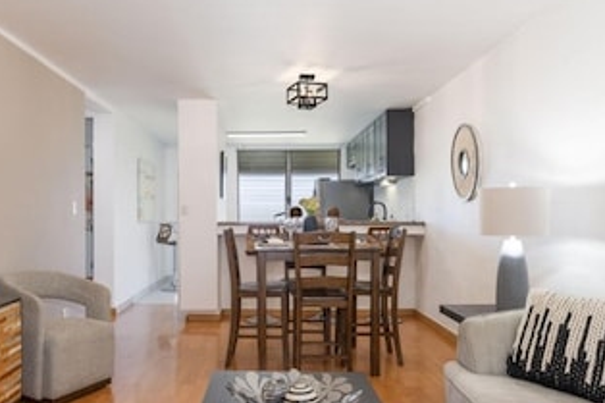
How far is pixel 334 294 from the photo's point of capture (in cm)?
386

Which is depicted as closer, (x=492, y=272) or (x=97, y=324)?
(x=97, y=324)

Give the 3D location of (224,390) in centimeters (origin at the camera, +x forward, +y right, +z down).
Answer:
(200, -32, 76)

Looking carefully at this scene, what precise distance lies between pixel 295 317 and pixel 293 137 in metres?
4.95

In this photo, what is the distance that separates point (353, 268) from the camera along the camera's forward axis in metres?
3.65

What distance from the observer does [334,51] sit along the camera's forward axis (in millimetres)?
3971

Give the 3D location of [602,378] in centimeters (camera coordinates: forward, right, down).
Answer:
(206, 113, 69)

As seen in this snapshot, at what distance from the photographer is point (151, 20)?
128 inches

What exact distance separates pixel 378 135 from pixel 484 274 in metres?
2.76

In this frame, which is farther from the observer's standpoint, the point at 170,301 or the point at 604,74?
the point at 170,301

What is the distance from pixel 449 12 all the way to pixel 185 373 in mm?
2977

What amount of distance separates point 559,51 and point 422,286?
2949 mm

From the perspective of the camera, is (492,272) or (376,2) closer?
(376,2)

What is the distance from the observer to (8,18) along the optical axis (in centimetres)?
315

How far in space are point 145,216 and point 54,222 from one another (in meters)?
3.08

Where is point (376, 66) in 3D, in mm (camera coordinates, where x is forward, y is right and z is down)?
(4425, 589, -1107)

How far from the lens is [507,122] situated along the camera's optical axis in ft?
12.7

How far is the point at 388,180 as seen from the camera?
7.13 meters

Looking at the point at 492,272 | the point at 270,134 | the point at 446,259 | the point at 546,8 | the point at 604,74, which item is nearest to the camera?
the point at 604,74

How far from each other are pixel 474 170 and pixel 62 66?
3.53 metres

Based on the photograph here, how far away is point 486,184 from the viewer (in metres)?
4.21

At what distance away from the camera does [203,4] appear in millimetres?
3046

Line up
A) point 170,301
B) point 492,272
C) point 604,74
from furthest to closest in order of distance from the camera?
point 170,301
point 492,272
point 604,74
